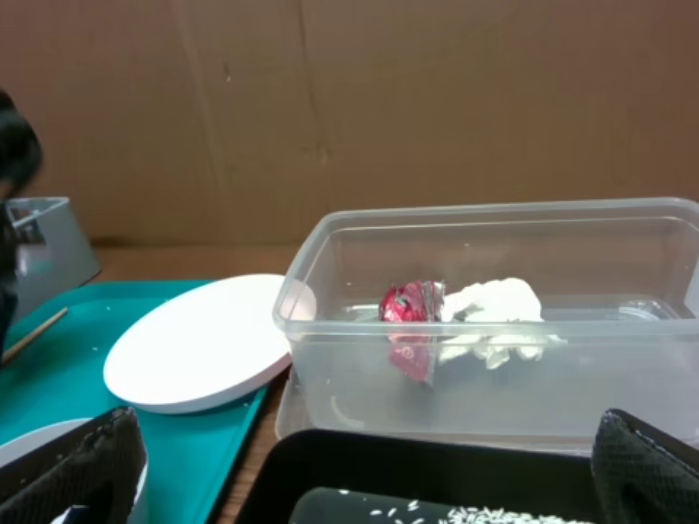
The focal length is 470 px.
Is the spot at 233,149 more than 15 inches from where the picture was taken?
Yes.
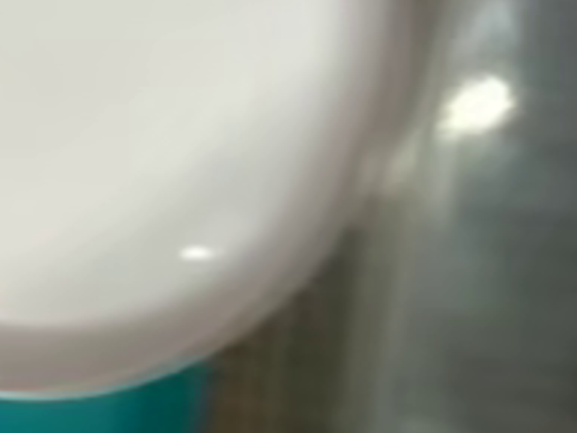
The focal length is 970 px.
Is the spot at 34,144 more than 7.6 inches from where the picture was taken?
Yes.
